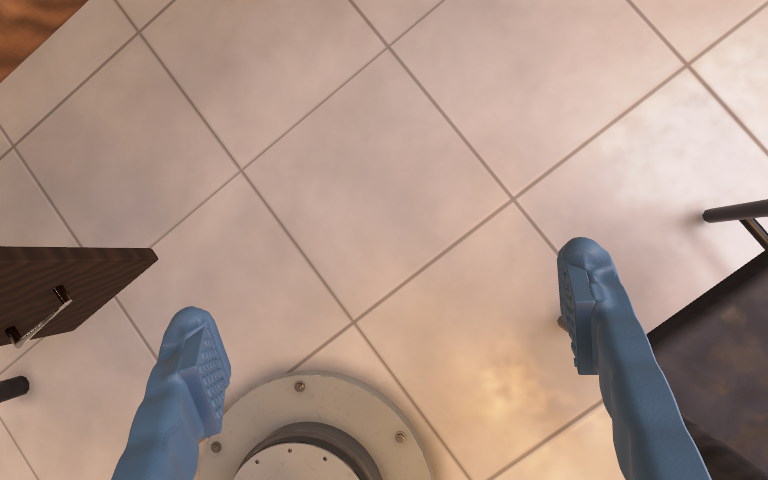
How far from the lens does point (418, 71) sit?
3.472 ft

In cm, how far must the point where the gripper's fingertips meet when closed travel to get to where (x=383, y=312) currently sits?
89.3

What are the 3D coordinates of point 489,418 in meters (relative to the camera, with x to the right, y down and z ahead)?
(0.230, 0.389, 1.016)

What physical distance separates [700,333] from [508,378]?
1.803ft

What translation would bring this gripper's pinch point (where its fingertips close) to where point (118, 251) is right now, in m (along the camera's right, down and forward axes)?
(-0.467, -0.006, 0.642)

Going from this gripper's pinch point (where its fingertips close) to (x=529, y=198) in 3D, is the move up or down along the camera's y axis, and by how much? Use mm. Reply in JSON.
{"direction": "up", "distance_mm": 116}

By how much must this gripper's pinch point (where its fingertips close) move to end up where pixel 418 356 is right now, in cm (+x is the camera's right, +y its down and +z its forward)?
(7.6, 23.5, 86.7)

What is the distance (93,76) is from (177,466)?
1357mm

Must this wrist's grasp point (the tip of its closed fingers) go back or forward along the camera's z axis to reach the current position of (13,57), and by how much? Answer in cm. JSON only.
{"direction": "forward", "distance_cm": 21.8}

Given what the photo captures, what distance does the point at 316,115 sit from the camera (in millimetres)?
1093

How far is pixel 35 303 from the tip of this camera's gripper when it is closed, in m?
0.796

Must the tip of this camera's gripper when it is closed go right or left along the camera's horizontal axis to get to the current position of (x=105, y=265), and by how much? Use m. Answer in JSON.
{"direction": "left", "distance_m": 0.471}

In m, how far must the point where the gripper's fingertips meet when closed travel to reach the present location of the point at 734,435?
0.525

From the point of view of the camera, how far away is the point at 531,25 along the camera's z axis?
102.3 centimetres

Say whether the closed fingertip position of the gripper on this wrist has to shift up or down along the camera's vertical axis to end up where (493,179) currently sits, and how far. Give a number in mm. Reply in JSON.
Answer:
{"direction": "up", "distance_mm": 159}

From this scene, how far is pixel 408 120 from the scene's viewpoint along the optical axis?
105.9 centimetres

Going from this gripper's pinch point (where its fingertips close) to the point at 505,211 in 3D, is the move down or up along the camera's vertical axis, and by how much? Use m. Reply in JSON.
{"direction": "up", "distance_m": 0.089}

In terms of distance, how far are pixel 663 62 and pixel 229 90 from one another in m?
0.973

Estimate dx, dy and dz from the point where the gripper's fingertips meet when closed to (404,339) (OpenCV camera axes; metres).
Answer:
(0.045, 0.198, 0.873)

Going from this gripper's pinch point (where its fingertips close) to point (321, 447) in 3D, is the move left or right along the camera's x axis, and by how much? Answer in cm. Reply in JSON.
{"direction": "left", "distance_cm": 12.7}
